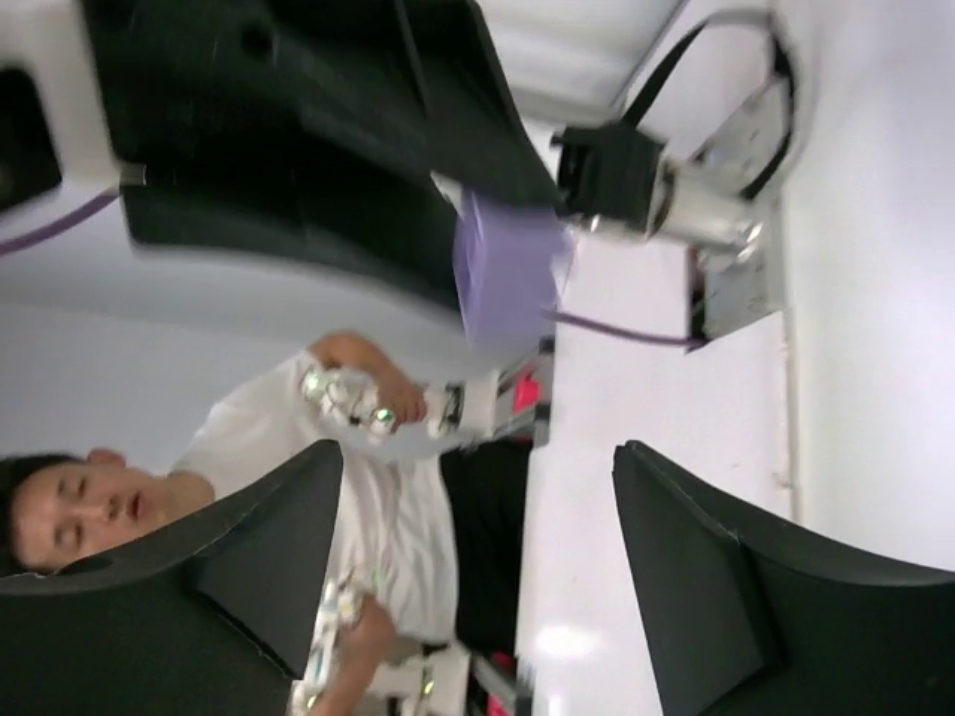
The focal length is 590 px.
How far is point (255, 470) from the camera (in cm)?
105.0
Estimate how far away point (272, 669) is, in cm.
10.0
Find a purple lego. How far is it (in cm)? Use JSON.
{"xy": [509, 246], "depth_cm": 13.0}
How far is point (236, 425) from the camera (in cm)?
108.3
